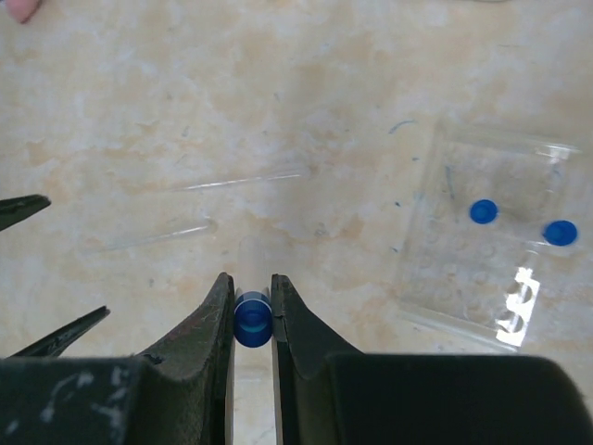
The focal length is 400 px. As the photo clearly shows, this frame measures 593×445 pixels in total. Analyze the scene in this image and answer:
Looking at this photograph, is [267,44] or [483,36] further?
[267,44]

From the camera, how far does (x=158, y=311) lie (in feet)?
1.216

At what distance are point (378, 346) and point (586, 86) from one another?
0.740 feet

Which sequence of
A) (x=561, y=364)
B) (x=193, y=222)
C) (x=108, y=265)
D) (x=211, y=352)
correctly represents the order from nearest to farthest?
(x=211, y=352) < (x=561, y=364) < (x=193, y=222) < (x=108, y=265)

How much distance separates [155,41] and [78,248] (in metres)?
0.221

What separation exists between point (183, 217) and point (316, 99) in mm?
156

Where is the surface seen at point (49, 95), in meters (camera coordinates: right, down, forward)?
(-0.265, -0.137, 0.410)

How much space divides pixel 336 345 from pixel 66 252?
40.8 cm

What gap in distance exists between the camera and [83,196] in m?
0.397

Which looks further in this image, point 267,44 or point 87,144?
point 87,144

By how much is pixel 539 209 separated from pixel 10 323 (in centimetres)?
52.6

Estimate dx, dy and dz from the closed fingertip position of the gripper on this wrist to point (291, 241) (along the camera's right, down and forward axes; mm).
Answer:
(9, -6, 183)

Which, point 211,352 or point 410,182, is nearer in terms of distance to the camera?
point 211,352

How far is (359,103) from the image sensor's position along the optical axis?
314 millimetres

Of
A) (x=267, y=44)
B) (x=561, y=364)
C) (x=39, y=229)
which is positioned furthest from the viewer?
(x=39, y=229)

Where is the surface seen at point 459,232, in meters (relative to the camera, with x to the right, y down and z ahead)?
(0.116, 0.007, 0.294)

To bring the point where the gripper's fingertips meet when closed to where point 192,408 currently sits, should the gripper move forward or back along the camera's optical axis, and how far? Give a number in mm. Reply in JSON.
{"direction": "back", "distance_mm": 99}

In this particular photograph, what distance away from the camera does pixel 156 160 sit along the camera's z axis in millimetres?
370

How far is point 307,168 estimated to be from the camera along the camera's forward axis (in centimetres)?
32.7

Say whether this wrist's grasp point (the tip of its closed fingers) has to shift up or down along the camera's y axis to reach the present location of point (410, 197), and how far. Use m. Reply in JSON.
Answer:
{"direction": "up", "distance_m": 0.040}

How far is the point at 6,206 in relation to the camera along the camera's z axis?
0.174 metres

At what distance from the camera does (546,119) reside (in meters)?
0.278

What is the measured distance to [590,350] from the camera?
27.1 cm

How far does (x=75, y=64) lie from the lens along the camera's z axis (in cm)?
40.0

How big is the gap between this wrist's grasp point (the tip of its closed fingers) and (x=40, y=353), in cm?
10.3

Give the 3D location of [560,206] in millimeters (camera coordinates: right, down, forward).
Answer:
(175, -11, 276)

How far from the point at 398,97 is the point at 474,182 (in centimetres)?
8.3
